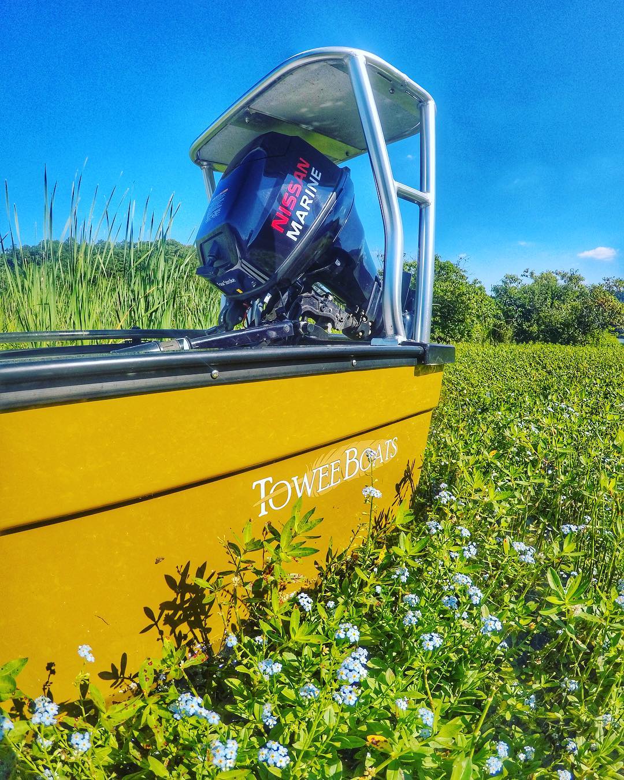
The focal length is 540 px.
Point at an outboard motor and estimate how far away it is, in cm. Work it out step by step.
Position in the image: (289, 240)
Endpoints: (237, 154), (352, 337)
Span in pixels = √((352 − 237)² + (337 − 154)²) = 216 px
True span ≈ 71.8 cm
Depth = focal length × true span / span in pixels = 540 × 71.8 / 216 = 179.5 cm
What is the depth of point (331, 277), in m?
1.905
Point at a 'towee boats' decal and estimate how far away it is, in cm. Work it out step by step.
Position in the image: (323, 475)
Endpoints: (254, 505), (396, 444)
Span in pixels = √((396 − 254)² + (505 − 444)²) = 155 px
True span ≈ 42.6 cm
Depth = focal length × true span / span in pixels = 540 × 42.6 / 155 = 148.4 cm
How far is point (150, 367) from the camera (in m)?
1.078
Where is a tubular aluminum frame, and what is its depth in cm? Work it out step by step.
Position in the image: (380, 175)
Endpoints: (305, 51), (429, 337)
Span in pixels = √((429 − 305)² + (337 − 51)²) = 312 px
True span ≈ 99.4 cm
Depth = focal length × true span / span in pixels = 540 × 99.4 / 312 = 172.0 cm
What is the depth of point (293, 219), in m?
1.716
